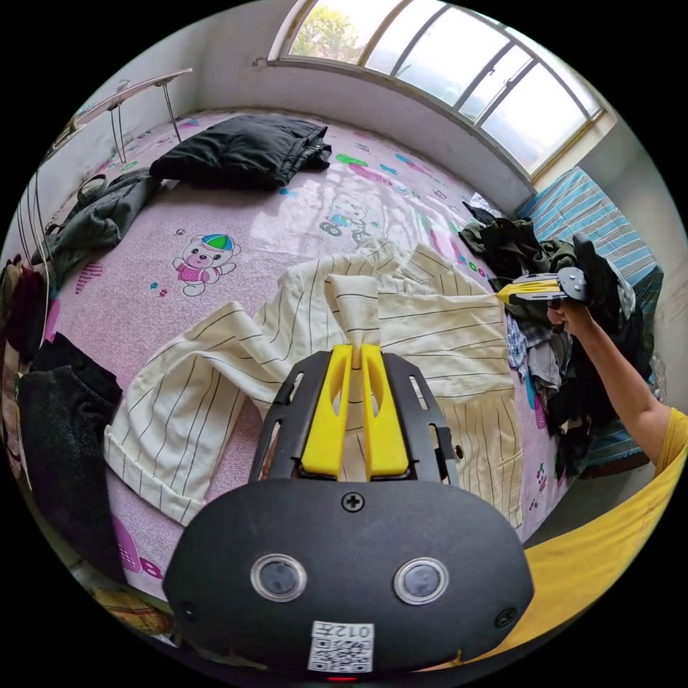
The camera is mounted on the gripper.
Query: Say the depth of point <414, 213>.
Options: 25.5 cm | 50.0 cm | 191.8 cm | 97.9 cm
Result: 50.0 cm
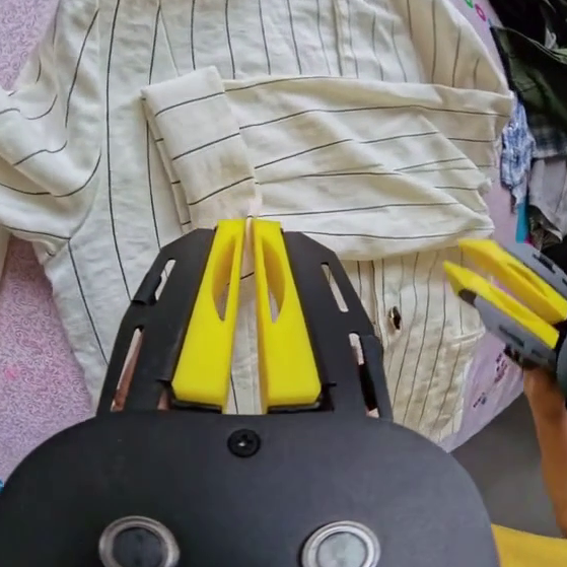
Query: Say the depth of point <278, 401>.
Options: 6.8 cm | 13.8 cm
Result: 6.8 cm
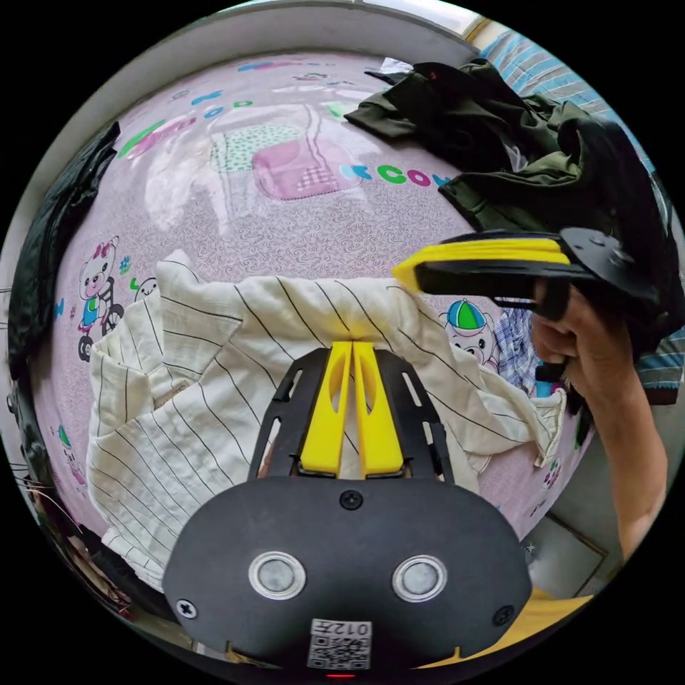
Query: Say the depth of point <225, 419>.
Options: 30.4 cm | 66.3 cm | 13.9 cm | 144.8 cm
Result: 13.9 cm
